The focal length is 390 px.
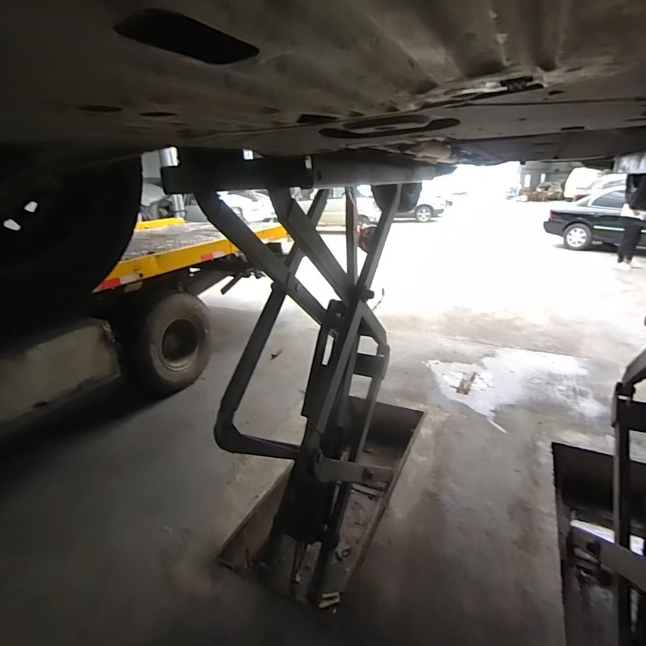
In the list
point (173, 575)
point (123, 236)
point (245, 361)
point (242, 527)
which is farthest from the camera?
point (242, 527)

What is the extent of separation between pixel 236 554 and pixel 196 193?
1.663 m

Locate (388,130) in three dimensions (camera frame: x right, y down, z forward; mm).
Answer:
(90, -264, 534)

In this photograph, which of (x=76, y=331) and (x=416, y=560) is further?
(x=76, y=331)

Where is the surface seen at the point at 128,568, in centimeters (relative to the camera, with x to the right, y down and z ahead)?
(-88.4, 111.7, 176.9)

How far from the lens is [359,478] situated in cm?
186.9

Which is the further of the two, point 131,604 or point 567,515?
point 567,515

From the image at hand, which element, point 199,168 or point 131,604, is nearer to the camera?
point 199,168

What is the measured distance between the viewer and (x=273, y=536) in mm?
1900

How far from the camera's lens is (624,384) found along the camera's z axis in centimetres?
169.1

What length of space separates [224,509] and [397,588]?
0.966 m

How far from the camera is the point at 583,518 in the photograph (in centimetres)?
217.5

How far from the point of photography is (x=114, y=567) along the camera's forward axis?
176.5cm

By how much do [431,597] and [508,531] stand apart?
514 millimetres

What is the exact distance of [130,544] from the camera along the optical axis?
1903mm

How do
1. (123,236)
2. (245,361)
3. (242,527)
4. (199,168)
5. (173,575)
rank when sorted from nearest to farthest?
1. (123,236)
2. (199,168)
3. (245,361)
4. (173,575)
5. (242,527)

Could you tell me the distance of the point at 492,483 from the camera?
2.181 meters

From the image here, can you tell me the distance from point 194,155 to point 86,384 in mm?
1842

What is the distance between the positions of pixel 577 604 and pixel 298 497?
55.32 inches

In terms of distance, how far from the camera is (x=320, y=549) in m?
1.822

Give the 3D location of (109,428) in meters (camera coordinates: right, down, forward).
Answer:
(-1.396, 0.693, 2.542)

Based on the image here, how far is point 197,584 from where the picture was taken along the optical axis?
1718 millimetres

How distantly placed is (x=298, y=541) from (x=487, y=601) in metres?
0.841
